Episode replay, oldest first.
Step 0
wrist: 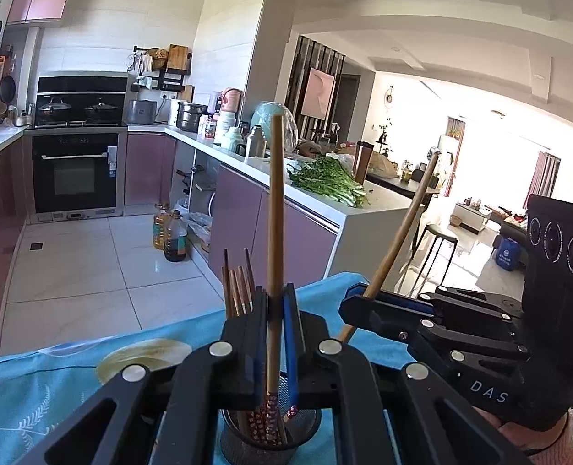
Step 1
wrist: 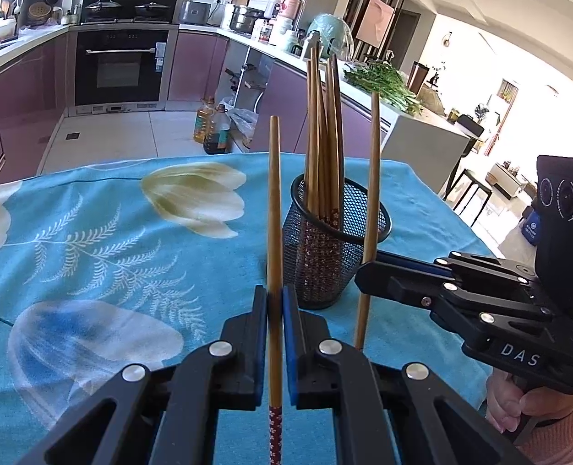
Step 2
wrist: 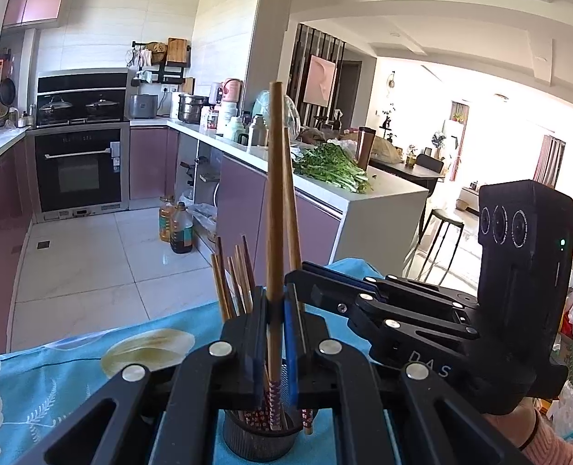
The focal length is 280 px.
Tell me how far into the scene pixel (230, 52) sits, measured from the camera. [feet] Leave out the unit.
5.8
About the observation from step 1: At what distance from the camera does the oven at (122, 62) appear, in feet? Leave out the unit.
5.4
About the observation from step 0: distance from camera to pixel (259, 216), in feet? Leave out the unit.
3.8
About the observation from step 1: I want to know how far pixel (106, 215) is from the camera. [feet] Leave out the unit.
0.8
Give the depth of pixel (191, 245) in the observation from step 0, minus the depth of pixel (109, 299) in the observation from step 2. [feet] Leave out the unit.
1.8
